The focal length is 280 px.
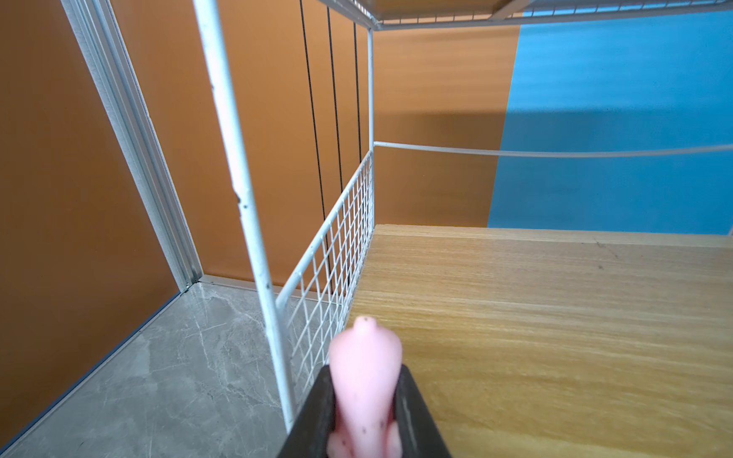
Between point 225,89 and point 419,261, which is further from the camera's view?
point 419,261

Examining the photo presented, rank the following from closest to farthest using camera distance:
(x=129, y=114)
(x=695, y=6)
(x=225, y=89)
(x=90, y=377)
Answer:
(x=225, y=89), (x=695, y=6), (x=90, y=377), (x=129, y=114)

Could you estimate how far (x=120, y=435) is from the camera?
1.196ft

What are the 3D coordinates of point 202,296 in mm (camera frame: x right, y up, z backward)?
(-330, -125, -573)

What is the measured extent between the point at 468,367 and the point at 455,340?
16mm

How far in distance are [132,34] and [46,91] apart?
14.2cm

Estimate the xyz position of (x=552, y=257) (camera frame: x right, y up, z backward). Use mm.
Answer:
(144, -20, -221)

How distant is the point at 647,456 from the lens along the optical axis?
0.113 metres

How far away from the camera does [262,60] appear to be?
40.8cm

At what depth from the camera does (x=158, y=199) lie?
54.9 cm

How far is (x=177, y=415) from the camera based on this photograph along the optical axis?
15.08 inches

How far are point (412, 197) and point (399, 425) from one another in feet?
1.307

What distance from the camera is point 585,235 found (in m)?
0.244

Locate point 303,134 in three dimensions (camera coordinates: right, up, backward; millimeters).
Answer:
(-102, 144, -450)

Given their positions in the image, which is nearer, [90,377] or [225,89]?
[225,89]

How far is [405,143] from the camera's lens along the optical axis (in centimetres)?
41.8

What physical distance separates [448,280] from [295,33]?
37.4 centimetres

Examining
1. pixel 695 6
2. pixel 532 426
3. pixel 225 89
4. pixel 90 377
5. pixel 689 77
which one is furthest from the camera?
pixel 90 377

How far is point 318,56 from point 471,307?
1.216 feet

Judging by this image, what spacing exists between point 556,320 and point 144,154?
0.647 metres

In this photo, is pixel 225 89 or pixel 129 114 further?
pixel 129 114

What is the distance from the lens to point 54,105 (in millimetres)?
396

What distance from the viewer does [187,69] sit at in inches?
17.32
